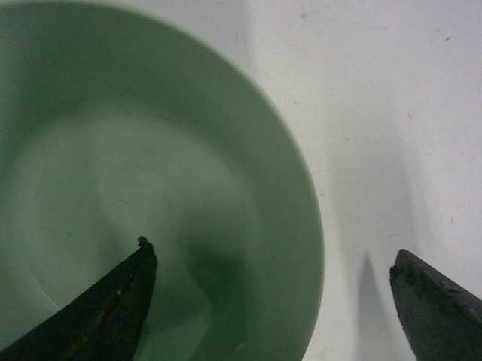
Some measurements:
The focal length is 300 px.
TCP to the green bowl seen at x=151, y=166 along tool axis = 23 mm
planar end effector move to the green bowl seen at x=151, y=166 = left by 45 mm, up by 21 mm
